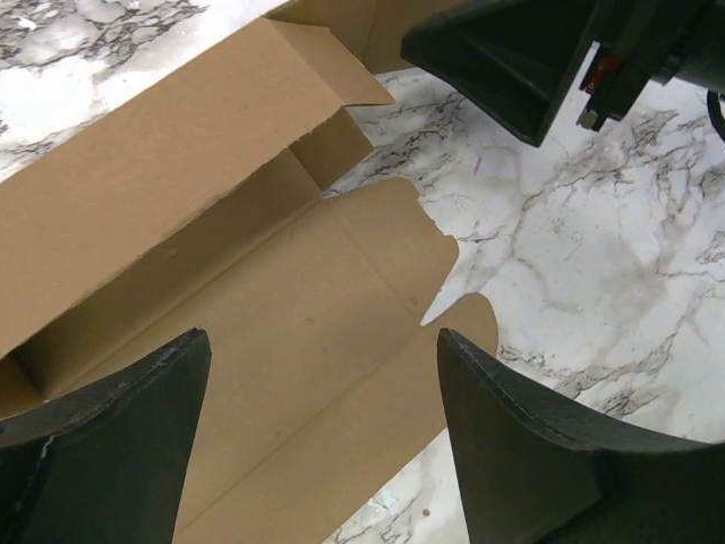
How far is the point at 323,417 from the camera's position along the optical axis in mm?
259

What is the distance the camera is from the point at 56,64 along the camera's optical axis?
0.251 meters

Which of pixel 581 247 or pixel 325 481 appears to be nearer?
pixel 325 481

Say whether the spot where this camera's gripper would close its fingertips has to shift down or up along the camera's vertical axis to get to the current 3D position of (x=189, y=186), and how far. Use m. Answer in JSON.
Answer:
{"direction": "up", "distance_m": 0.049}

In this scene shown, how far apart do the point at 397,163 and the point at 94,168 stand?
0.168 metres

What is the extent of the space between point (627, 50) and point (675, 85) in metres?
0.204

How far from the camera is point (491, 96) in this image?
218 millimetres

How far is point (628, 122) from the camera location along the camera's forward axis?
1.063 feet

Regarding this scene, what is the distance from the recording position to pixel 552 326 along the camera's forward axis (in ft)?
0.966

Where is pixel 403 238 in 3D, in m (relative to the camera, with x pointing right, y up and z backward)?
(0.023, 0.019, -0.281)

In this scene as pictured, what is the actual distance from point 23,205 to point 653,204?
0.341 metres

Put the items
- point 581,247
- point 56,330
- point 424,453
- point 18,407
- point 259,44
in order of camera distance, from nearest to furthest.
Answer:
point 259,44 < point 18,407 < point 56,330 < point 424,453 < point 581,247

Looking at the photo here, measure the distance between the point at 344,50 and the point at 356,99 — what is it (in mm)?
37

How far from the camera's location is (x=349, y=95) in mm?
179

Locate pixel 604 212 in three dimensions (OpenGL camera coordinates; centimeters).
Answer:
(15.1, 3.7, -31.2)

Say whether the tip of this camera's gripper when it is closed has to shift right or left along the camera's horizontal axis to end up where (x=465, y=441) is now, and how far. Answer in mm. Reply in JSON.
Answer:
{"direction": "right", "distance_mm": 37}

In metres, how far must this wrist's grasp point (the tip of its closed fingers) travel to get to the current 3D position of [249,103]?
0.087

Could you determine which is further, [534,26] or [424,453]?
[424,453]

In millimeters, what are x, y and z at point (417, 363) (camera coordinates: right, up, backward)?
(30, -51, -274)

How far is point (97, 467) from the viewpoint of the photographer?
0.080m

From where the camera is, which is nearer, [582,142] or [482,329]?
[482,329]

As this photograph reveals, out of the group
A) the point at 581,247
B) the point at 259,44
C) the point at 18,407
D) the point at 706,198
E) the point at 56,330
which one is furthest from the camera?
the point at 706,198

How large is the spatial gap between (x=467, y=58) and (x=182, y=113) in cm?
12.3

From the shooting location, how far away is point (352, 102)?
0.177m

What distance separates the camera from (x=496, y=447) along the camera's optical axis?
0.311 ft

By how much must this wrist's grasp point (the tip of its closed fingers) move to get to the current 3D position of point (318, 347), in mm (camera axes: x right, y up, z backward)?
(-11, -20, -115)

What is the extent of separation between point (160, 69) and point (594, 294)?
28.3cm
